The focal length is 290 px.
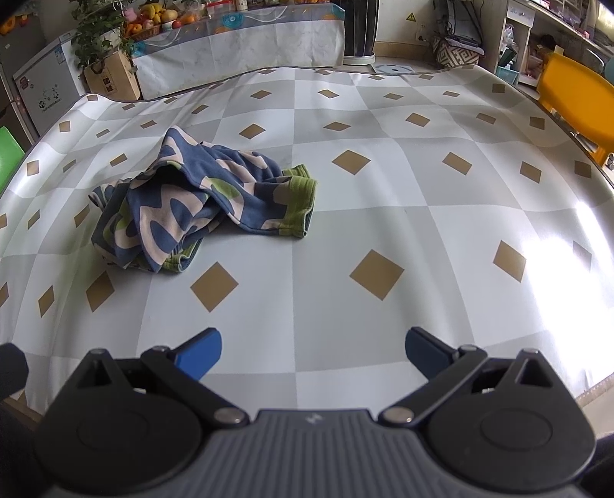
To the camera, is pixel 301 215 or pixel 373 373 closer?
pixel 373 373

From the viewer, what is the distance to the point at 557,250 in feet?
0.971

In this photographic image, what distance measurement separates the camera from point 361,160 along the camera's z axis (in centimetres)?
39.2

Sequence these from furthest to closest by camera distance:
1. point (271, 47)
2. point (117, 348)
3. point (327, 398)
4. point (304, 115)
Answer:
1. point (271, 47)
2. point (304, 115)
3. point (117, 348)
4. point (327, 398)

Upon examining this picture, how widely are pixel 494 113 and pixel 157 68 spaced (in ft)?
5.516

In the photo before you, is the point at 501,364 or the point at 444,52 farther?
the point at 444,52

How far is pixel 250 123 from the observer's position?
0.545 m

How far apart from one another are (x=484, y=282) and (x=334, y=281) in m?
0.166

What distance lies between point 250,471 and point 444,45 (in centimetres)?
205.1

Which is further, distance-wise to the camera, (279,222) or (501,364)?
(279,222)

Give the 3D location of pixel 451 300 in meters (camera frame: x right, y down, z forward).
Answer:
(0.139, 0.036, 0.264)

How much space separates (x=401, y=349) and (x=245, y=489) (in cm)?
22.8

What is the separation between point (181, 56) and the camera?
1169 mm

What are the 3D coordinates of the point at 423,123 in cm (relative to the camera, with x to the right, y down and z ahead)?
(22.3, -28.7, 50.0)

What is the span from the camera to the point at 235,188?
307 millimetres

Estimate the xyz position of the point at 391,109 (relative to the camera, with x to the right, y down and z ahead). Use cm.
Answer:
(17.7, -35.3, 56.4)

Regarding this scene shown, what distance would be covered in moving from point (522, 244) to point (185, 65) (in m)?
1.761

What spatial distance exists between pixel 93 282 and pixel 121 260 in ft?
0.337

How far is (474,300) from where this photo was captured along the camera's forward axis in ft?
0.859

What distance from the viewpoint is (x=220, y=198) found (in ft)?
0.934

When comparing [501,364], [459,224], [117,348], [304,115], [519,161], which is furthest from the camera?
[304,115]

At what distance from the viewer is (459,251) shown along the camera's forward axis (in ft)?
0.976

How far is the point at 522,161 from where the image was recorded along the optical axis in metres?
0.410
